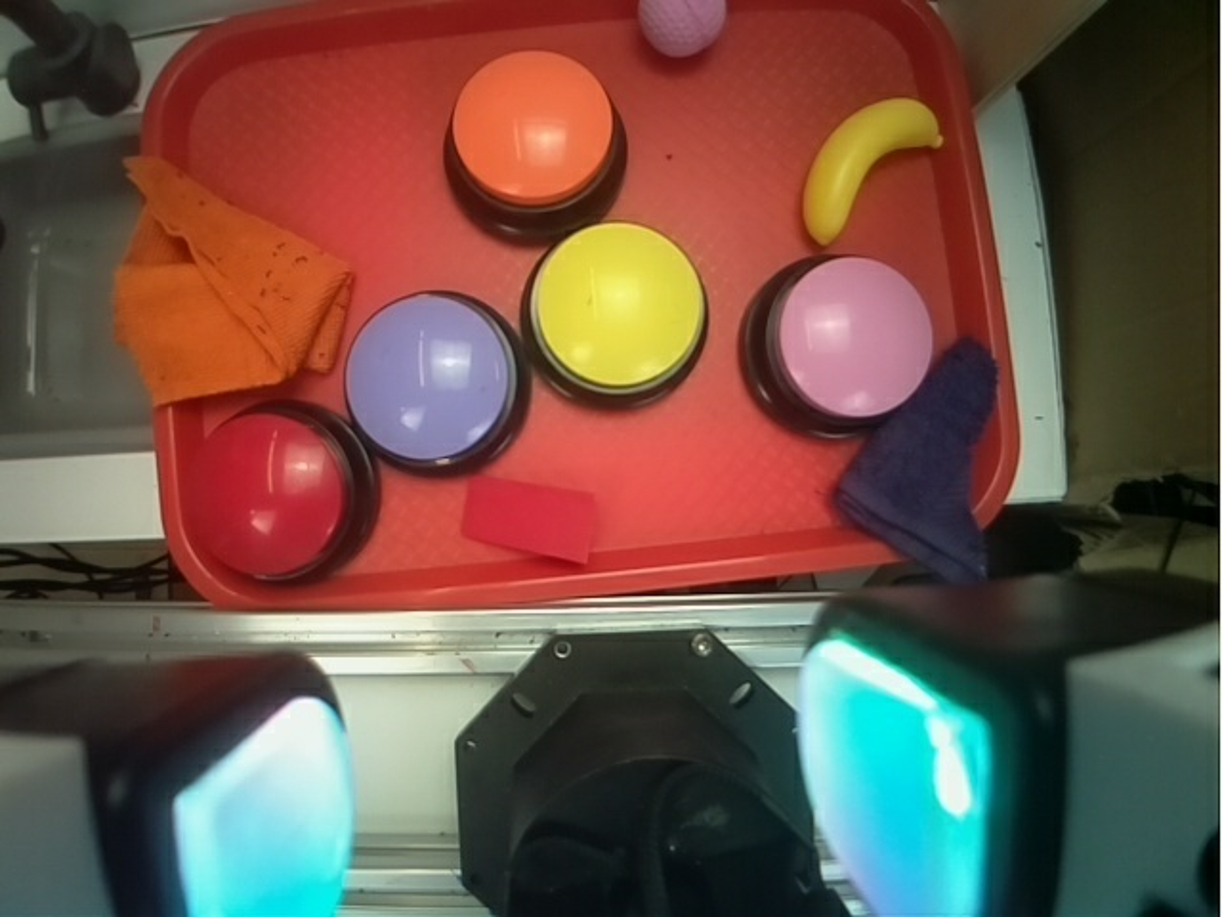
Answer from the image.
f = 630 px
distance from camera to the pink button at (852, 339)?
The pink button at (852, 339) sits about 0.269 m away.
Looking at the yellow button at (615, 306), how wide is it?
Looks like 0.079 m.
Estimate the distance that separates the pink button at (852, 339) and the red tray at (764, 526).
They're about 0.094 m apart.
